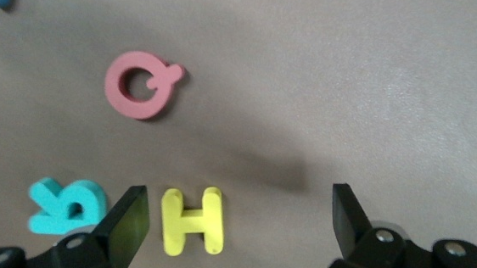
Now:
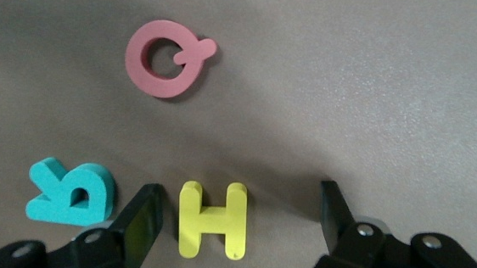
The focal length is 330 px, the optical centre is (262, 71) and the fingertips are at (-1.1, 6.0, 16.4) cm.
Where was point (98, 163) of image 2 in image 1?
[89, 179]
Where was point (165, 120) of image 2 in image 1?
[145, 137]
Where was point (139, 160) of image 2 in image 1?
[124, 174]
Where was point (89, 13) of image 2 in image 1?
[71, 49]
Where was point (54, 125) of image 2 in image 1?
[48, 150]
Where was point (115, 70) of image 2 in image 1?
[97, 98]
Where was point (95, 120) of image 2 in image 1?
[84, 142]
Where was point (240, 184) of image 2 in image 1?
[214, 188]
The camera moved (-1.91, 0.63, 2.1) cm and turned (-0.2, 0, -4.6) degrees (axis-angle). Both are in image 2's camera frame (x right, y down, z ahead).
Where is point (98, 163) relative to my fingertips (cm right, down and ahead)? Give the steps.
Match in image 1: (89, 179)
Lens distortion: small
With the camera's turn undone = (89, 179) rotated by (0.2, 0, 4.6) degrees = (81, 164)
Disparity in x = 81 − 98 = -17 px
Pixels from centre = 81 − 262 = -181 px
Depth = (focal length × move right − pixels from centre × move ahead) ÷ disparity = (330 × (-1.91) − (-181) × 2.1) ÷ (-17) = (-630.3 − (-380.1)) ÷ (-17) = -250.2 ÷ (-17) = 14.7 cm
Right of the camera = (x − centre x) × depth ÷ focal length = (98 − 262) × 14.7 ÷ 330 = -7.3 cm
Down from the camera = (y − centre y) × depth ÷ focal length = (163 − 71) × 14.7 ÷ 330 = 4.1 cm
Offset = (right, down, depth) − fingertips = (-7.3, 4.1, 14.7) − (-1.1, 6.0, 16.4) = (-6.2, -1.9, -1.7) cm
Is that point where the fingertips would close? no
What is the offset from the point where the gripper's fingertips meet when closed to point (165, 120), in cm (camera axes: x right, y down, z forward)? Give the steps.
Match in image 1: (145, 137)
Lens distortion: small
With the camera's turn undone = (145, 137) rotated by (0.2, 0, 4.6) degrees = (140, 126)
Disparity in x = 140 − 165 = -25 px
Pixels from centre = 140 − 262 = -122 px
Depth = (focal length × move right − pixels from centre × move ahead) ÷ disparity = (330 × (-1.91) − (-122) × 2.1) ÷ (-25) = (-630.3 − (-256.2)) ÷ (-25) = -374.1 ÷ (-25) = 15.0 cm
Right of the camera = (x − centre x) × depth ÷ focal length = (165 − 262) × 15.0 ÷ 330 = -4.4 cm
Down from the camera = (y − centre y) × depth ÷ focal length = (120 − 71) × 15.0 ÷ 330 = 2.2 cm
Offset = (right, down, depth) − fingertips = (-4.4, 2.2, 15.0) − (-1.1, 6.0, 16.4) = (-3.3, -3.8, -1.4) cm
Is that point where the fingertips would close? no
